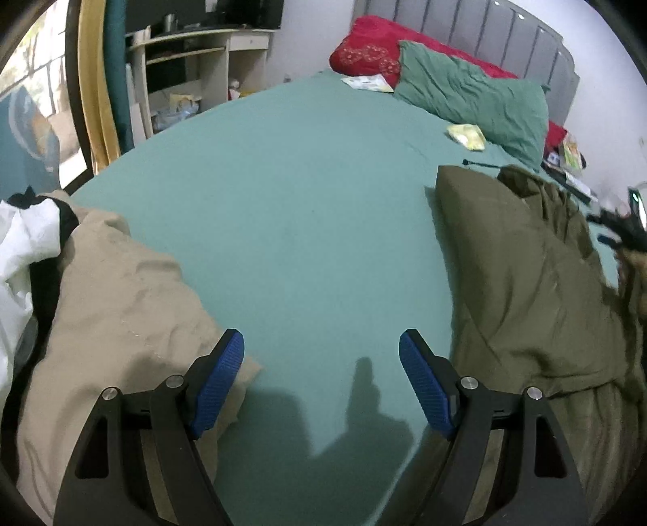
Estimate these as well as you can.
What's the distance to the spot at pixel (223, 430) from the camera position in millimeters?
97 millimetres
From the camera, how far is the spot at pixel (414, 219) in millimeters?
237 millimetres
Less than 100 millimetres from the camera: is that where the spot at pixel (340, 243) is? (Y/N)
N
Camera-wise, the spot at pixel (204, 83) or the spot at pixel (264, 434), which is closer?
the spot at pixel (264, 434)
